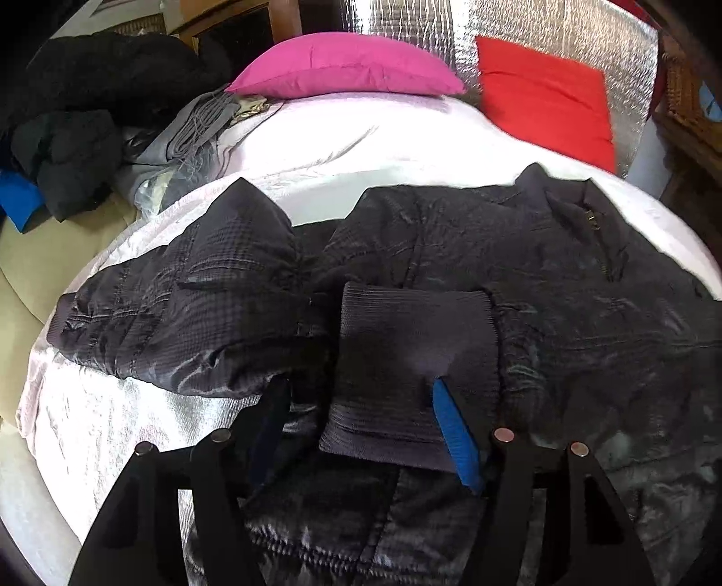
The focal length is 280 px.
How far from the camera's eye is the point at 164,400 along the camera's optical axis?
15.8 centimetres

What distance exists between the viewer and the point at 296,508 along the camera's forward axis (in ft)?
0.336

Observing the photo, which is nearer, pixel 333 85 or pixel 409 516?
pixel 409 516

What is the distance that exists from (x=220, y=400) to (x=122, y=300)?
193mm

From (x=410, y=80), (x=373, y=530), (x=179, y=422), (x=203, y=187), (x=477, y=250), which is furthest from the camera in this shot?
(x=203, y=187)

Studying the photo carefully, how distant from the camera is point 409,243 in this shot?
0.201 meters

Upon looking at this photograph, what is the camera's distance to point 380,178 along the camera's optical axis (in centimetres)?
33.0

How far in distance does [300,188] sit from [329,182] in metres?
0.039

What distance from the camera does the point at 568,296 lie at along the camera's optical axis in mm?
167

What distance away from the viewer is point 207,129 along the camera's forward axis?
0.358m

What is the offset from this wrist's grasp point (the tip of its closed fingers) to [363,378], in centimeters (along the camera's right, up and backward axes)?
(0.3, 0.1, -0.2)

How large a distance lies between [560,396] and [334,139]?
0.435 meters

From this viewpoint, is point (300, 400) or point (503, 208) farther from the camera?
point (503, 208)

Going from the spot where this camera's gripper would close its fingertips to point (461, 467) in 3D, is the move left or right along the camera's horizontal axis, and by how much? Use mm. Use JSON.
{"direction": "right", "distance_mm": 32}

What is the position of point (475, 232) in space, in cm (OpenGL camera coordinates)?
(9.8, 6.4, -21.2)

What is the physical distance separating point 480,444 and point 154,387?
219mm

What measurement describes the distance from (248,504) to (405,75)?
50.5 centimetres

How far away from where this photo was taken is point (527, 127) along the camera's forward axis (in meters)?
0.433

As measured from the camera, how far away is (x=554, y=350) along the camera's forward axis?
0.144 m

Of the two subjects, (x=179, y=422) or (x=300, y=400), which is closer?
(x=300, y=400)

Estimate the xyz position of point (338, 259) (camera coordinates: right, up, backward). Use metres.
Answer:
(-0.014, 0.033, -0.184)

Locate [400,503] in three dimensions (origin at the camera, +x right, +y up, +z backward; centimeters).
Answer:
(1.9, -9.2, -10.6)

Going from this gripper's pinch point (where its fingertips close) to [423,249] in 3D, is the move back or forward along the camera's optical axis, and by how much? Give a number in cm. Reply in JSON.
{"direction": "forward", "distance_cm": 6.9}

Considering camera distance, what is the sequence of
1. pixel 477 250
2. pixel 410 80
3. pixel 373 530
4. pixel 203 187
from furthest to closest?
1. pixel 203 187
2. pixel 410 80
3. pixel 477 250
4. pixel 373 530

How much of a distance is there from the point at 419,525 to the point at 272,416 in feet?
0.287

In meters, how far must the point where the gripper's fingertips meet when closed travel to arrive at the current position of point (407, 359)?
0.028

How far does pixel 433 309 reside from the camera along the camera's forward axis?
0.151 m
